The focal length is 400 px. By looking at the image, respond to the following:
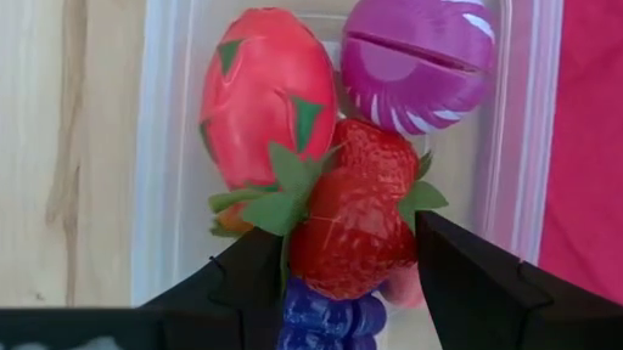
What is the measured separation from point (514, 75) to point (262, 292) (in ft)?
0.489

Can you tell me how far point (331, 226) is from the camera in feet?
0.312

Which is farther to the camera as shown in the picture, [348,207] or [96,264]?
[96,264]

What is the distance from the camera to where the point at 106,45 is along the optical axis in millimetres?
163

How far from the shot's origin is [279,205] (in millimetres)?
104

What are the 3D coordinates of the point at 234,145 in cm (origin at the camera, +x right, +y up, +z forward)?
(-2.4, 0.9, 12.3)

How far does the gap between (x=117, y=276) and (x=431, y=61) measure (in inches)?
6.12

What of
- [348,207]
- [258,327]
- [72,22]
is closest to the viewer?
[258,327]

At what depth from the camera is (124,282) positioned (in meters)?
0.173

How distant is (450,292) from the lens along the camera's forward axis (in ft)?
0.271

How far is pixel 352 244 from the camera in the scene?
0.094 metres

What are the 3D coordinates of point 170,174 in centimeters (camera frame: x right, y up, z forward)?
(-6.0, 0.0, 16.9)

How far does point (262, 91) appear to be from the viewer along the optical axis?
0.120 meters

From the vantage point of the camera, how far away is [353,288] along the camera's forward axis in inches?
3.90

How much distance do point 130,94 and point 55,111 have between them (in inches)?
1.30

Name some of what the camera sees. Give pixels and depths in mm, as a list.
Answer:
- red toy strawberry (347, 213): 95 mm

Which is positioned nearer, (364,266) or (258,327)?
(258,327)

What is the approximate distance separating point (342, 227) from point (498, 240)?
0.358 ft
